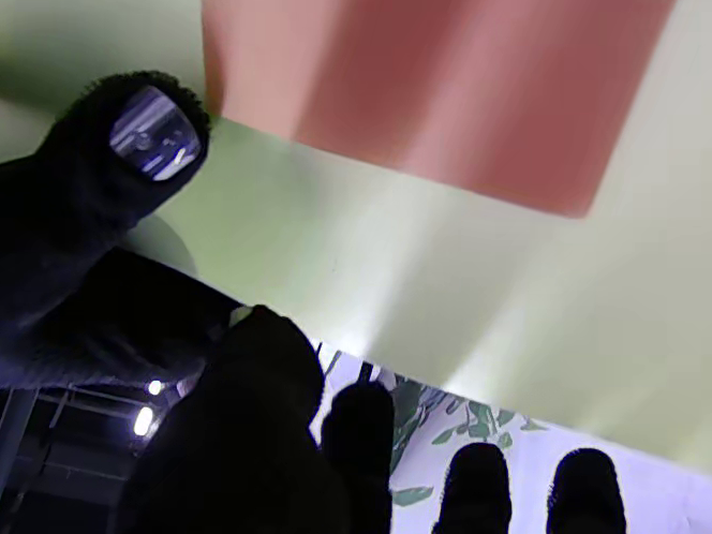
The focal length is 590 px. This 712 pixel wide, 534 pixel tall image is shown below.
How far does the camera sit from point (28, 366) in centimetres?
14.6

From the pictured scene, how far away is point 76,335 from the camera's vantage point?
0.504 ft

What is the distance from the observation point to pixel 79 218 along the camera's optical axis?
12.0cm

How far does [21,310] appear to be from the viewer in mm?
128

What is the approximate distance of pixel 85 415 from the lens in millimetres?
5350

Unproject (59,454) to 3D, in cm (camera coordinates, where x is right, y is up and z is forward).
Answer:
(-235.5, -152.4, 502.6)

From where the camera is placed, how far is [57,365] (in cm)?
15.4

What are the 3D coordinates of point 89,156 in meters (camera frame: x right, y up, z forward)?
(-0.046, 0.019, 0.115)

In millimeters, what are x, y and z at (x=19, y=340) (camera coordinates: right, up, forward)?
(-71, -16, 137)

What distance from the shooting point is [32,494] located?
466.2cm

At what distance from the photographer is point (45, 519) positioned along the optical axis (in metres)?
4.526

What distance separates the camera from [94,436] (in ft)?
17.130
